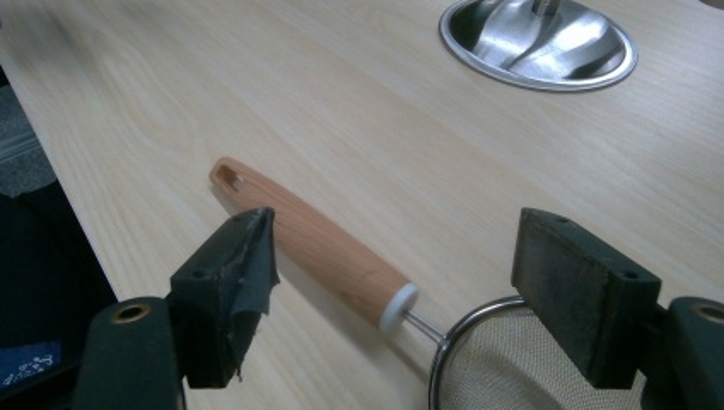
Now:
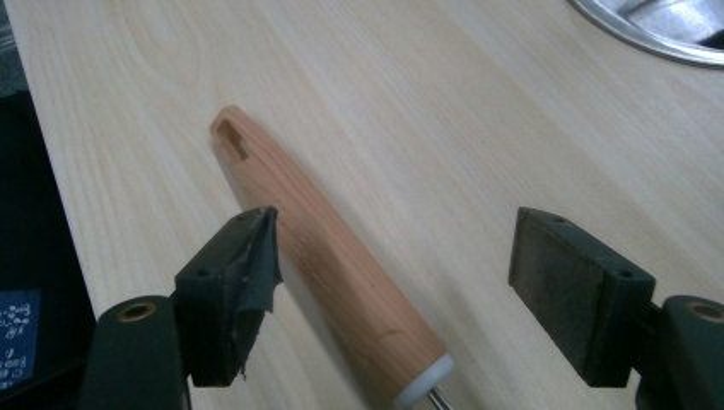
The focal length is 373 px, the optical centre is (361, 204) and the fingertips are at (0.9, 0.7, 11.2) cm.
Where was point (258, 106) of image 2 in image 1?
[243, 158]
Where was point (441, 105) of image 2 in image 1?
[382, 139]
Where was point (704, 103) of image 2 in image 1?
[585, 124]
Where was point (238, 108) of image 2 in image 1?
[230, 157]
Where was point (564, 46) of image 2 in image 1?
[466, 92]
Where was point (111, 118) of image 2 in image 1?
[126, 182]
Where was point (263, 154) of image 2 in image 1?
[257, 182]
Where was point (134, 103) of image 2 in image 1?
[143, 169]
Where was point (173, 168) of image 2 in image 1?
[181, 209]
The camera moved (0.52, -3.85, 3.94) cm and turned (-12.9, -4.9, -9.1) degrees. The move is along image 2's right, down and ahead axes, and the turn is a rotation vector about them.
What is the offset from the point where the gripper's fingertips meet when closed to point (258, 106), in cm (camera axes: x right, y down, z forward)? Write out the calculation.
Same point in image 1: (243, 158)
Lens distortion: small
Without the rotation = (243, 158) rotated by (12.9, 4.9, 9.1) degrees = (287, 54)
Disparity in y = 54 - 106 = -52 px
Pixels from centre = 54 - 204 = -150 px
Depth = (focal length * move down - pixels from centre * move ahead) / disparity = (373 * (-3.85) - (-150) * 3.94) / (-52) = (-1436.05 - (-591)) / (-52) = -845.05 / (-52) = 16.3 cm
Right of the camera = (x - centre x) * depth / focal length = (258 - 361) * 16.3 / 373 = -4.5 cm
Down from the camera = (y - centre y) * depth / focal length = (106 - 204) * 16.3 / 373 = -4.3 cm
From the fingertips = (right, down, depth) - fingertips = (-4.5, -4.3, 16.3) - (0.9, 0.7, 11.2) = (-5.4, -5.0, 5.1) cm
Between the fingers? no
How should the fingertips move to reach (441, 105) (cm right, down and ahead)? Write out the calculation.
Same point in image 1: (382, 139)
Lens distortion: small
Without the rotation = (382, 139) rotated by (12.9, 4.9, 9.1) degrees = (435, 54)
Disparity in y = 54 - 105 = -51 px
Pixels from centre = 54 - 204 = -150 px
Depth = (focal length * move down - pixels from centre * move ahead) / disparity = (373 * (-3.85) - (-150) * 3.94) / (-51) = (-1436.05 - (-591)) / (-51) = -845.05 / (-51) = 16.6 cm
Right of the camera = (x - centre x) * depth / focal length = (441 - 361) * 16.6 / 373 = 3.6 cm
Down from the camera = (y - centre y) * depth / focal length = (105 - 204) * 16.6 / 373 = -4.4 cm
From the fingertips = (right, down, depth) - fingertips = (3.6, -4.4, 16.6) - (0.9, 0.7, 11.2) = (2.7, -5.1, 5.4) cm
Between the fingers? no
